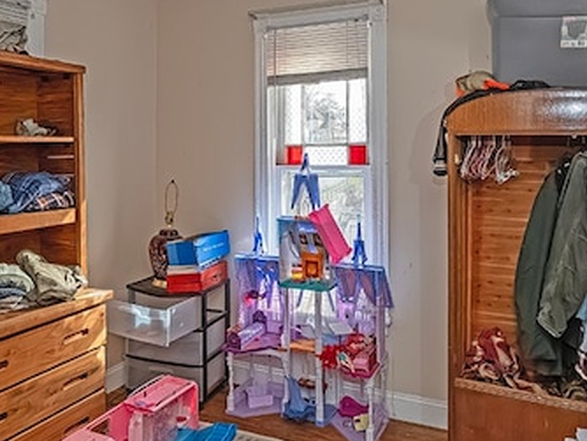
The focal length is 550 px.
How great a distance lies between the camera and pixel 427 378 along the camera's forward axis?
3.02m

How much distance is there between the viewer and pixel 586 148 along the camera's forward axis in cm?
233

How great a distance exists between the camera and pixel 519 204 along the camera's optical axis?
2517mm

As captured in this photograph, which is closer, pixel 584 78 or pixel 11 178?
pixel 584 78

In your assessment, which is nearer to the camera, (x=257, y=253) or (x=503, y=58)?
(x=503, y=58)

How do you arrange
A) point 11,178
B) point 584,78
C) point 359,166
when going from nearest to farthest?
point 584,78 → point 11,178 → point 359,166

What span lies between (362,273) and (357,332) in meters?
0.33

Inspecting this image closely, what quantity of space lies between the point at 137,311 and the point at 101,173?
836 mm

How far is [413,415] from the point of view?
10.0ft

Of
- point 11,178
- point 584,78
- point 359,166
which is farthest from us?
point 359,166

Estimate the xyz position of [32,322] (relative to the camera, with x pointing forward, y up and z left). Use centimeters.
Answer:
(230, -41, 107)

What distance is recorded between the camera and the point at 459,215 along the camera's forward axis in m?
2.33

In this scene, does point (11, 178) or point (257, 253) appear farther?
point (257, 253)

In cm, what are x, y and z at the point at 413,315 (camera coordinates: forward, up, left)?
(302, -50, -65)

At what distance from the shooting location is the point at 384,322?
2.97 meters

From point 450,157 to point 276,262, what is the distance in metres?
1.32

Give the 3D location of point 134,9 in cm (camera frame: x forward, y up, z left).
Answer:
(339, 133, 100)

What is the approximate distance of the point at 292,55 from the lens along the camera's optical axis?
10.4ft

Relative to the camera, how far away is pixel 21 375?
7.53 ft

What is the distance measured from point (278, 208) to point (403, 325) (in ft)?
3.21

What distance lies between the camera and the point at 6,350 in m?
2.22

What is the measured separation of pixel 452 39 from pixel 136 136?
198 cm

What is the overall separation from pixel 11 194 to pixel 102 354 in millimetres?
868
